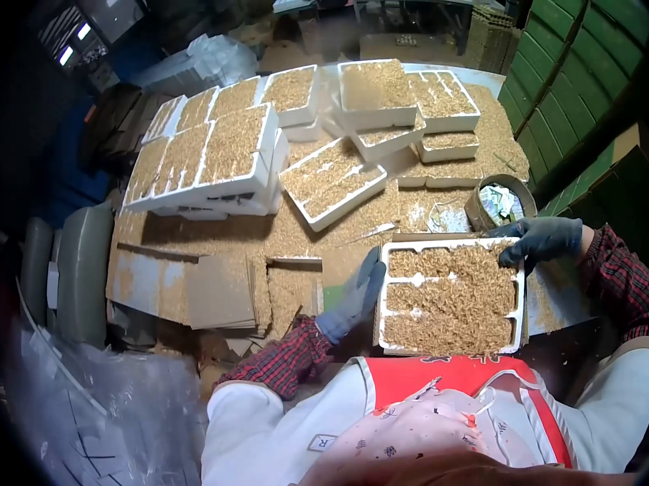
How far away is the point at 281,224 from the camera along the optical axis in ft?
2.33

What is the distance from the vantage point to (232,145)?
55.7cm

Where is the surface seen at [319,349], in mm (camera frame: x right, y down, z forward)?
(-9, 156, 342)

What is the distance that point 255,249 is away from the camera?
70.7 centimetres

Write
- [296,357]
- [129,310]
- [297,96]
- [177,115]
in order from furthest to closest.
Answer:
[129,310] > [177,115] > [297,96] > [296,357]

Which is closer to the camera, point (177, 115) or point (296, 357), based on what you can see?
point (296, 357)

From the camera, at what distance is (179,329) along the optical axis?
1.37 meters

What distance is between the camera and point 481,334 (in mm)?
300

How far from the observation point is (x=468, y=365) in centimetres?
26.3

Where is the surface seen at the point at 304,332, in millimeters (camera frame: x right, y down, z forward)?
(-31, 133, 350)

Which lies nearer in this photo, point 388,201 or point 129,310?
point 388,201

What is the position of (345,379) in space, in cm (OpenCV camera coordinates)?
(2.5, 18.2, 29.4)

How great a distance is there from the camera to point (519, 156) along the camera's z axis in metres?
0.61

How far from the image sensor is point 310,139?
0.76 m

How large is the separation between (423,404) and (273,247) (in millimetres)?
599

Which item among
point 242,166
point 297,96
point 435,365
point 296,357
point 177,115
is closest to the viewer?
point 435,365

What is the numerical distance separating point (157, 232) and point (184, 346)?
1012mm

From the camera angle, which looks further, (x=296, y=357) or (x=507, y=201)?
(x=507, y=201)

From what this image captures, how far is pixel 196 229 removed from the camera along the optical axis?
2.595 ft

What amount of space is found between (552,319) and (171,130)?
1563 mm

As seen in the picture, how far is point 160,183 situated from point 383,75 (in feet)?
2.29

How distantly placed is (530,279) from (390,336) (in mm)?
589

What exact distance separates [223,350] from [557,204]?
5.927ft
